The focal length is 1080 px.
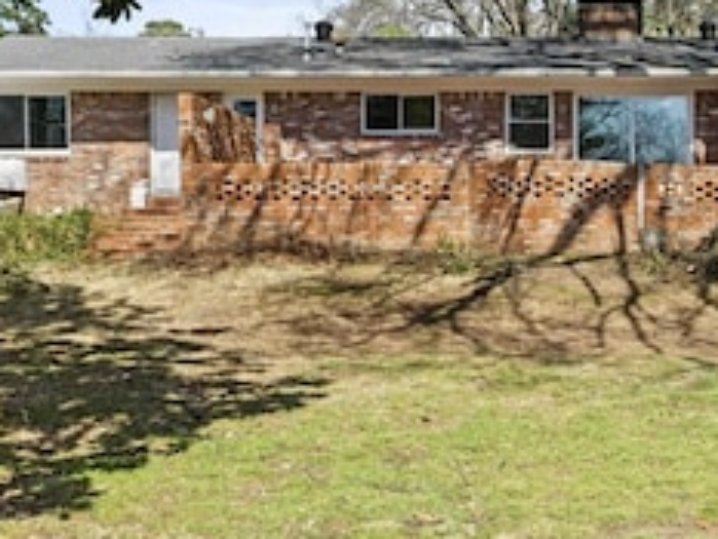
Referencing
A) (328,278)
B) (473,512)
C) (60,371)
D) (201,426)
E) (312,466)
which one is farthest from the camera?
(328,278)

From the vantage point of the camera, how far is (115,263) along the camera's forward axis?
1455 centimetres

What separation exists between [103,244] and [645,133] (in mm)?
8986

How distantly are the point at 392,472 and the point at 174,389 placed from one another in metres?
2.90

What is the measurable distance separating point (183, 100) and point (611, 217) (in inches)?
223

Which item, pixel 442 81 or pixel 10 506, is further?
pixel 442 81

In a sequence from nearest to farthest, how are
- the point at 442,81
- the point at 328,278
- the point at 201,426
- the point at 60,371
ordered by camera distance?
the point at 201,426 → the point at 60,371 → the point at 328,278 → the point at 442,81

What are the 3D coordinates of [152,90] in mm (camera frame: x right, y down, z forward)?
(-3498, -3174, 20561)

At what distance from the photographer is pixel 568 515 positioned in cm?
488

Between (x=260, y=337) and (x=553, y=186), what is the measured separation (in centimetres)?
504

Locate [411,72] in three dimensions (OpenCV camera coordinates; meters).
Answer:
(0.93, -3.33, 18.57)

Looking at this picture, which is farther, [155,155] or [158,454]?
[155,155]

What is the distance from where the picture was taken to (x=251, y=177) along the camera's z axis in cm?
1449

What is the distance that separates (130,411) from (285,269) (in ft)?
20.1

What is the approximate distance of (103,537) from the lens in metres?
4.99

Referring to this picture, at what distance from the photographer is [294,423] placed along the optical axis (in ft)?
23.1

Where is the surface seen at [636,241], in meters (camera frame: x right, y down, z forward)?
(3.55, -0.36, 13.60)

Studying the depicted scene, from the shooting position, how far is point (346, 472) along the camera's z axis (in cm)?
580

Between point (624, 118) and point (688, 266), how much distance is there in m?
6.22

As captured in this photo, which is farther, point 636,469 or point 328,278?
point 328,278

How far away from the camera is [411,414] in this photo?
718 centimetres

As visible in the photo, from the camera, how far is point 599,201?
13.7 metres

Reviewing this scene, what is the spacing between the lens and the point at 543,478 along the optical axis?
550 cm
